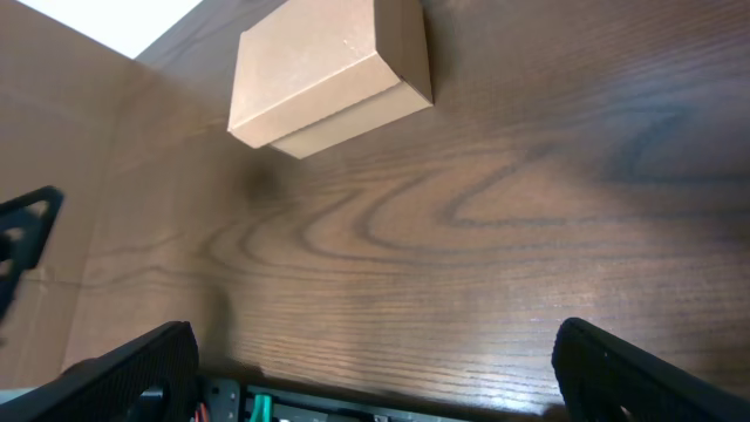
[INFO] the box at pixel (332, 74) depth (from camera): 0.328 metres
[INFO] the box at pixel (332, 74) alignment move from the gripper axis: left by 0.036 metres and up by 0.041 metres
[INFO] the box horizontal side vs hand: left
